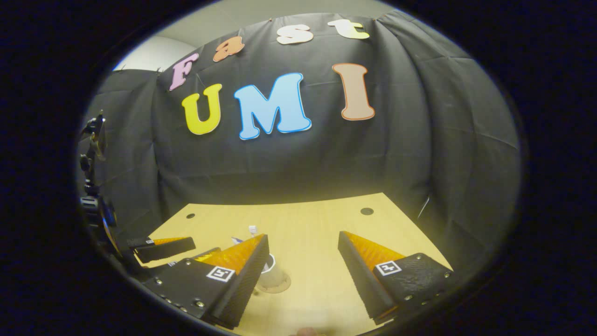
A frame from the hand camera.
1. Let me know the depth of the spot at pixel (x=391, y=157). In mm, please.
556
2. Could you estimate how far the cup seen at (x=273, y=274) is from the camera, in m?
0.233
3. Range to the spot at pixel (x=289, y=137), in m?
0.623
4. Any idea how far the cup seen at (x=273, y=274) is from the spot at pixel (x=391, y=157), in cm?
63.0
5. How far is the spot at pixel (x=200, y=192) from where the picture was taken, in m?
0.761
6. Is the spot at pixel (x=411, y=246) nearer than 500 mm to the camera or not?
yes
